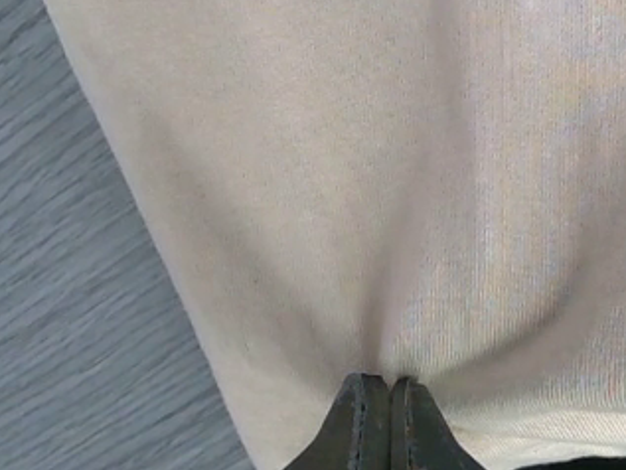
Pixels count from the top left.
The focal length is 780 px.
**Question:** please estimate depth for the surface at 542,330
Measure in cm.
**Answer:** 13.3 centimeters

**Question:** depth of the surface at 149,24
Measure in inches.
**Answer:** 5.4 inches

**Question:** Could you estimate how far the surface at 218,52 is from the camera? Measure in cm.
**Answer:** 13.8 centimeters

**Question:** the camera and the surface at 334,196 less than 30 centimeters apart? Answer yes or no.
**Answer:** yes

